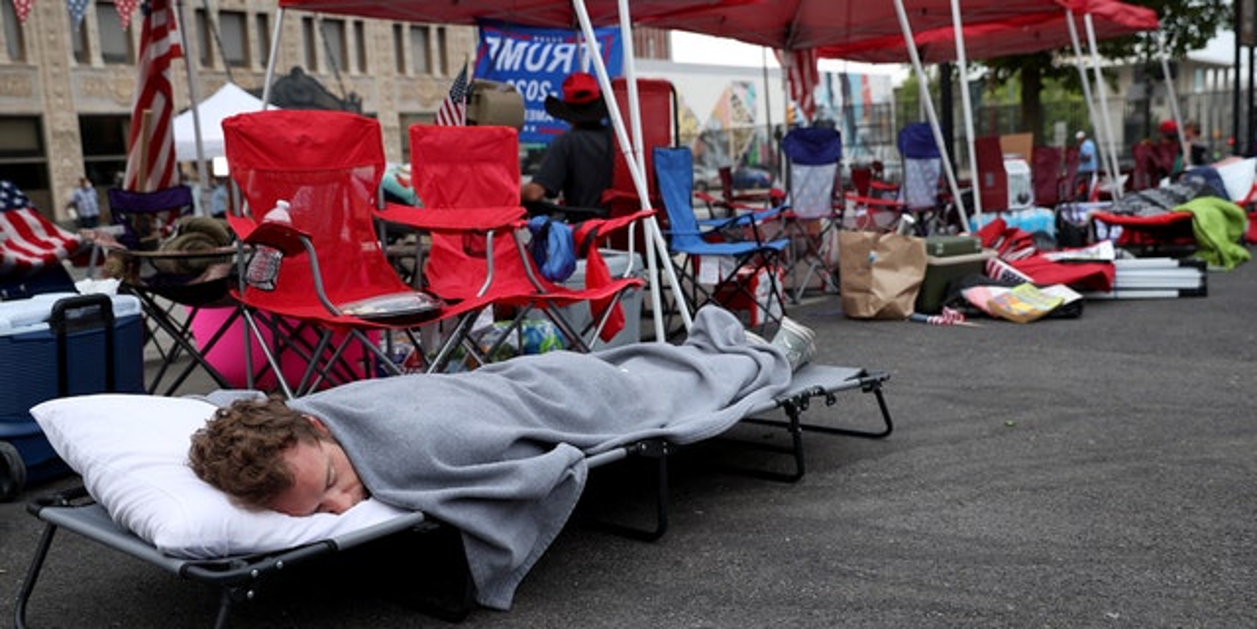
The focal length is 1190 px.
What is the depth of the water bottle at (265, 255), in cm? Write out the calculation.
Opposite edges: (279, 200), (258, 289)
Real span ~ 35.1 cm
Apparent span = sqrt((279 - 258)**2 + (289 - 200)**2) = 91 px
Depth = focal length * real span / apparent span = 1190 * 35.1 / 91 = 459.0 cm
